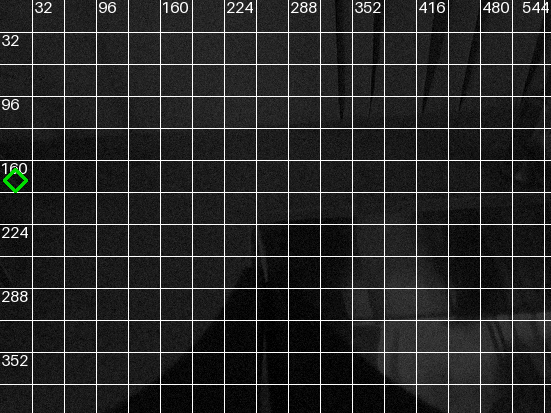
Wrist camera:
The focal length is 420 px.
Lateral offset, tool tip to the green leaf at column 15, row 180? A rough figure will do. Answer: Left by 8 inches
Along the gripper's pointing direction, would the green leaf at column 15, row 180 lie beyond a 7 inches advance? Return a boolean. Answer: True
